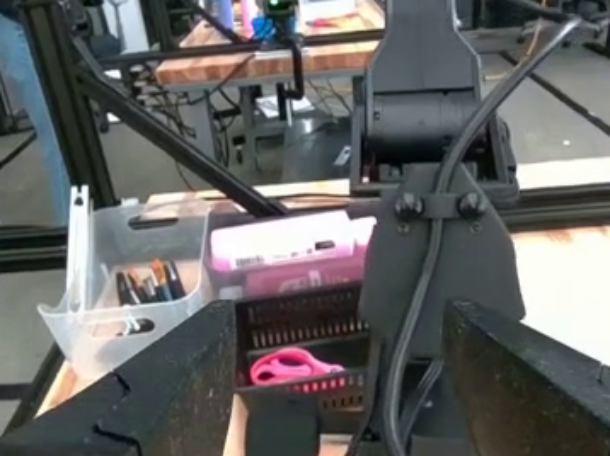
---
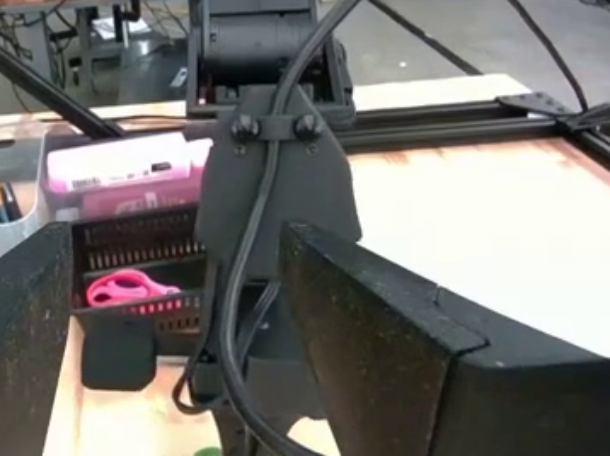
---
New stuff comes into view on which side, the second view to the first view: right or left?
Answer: Left
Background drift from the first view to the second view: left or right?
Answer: Left
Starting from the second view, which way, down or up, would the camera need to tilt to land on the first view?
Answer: Up
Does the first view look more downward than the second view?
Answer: No
